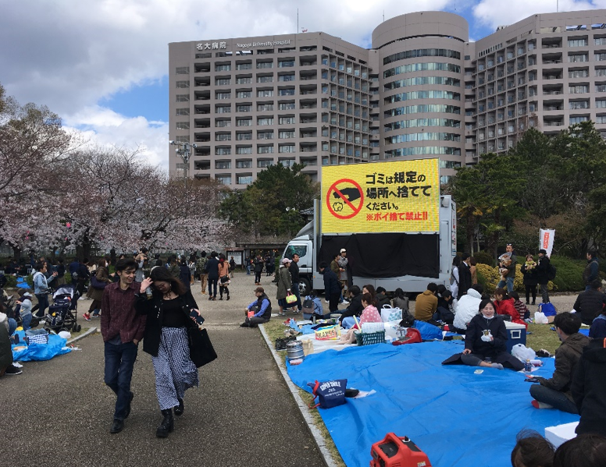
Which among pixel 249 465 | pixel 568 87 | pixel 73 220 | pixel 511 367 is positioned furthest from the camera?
pixel 568 87

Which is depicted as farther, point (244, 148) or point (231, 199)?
point (244, 148)

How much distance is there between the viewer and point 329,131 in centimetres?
6825

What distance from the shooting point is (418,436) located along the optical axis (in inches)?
172

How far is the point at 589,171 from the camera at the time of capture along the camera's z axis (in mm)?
30891

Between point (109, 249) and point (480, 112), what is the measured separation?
5901 cm

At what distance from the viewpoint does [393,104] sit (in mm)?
72875

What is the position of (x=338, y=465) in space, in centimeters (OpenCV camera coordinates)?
(29, 191, 392)

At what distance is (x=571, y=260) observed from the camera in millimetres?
22625

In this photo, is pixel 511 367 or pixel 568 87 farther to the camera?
pixel 568 87

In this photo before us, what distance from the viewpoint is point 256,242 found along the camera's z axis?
3781cm

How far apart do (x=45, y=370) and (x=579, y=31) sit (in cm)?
7527

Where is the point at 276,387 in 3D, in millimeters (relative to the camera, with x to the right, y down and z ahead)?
(-349, 2060, 6359)

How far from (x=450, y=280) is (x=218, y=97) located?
6270 centimetres

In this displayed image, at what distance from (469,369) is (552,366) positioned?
1.32 m

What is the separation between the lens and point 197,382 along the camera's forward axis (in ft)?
16.3

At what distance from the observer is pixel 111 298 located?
15.9ft

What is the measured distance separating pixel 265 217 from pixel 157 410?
39502 mm

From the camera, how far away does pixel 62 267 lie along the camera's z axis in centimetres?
1659

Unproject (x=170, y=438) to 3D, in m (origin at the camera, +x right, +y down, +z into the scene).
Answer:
(-1.26, 1.95, 4.53)

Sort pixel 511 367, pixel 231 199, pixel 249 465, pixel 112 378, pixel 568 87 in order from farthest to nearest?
pixel 568 87 → pixel 231 199 → pixel 511 367 → pixel 112 378 → pixel 249 465

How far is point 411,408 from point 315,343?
13.4 ft

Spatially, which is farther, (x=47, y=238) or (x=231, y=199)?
(x=231, y=199)
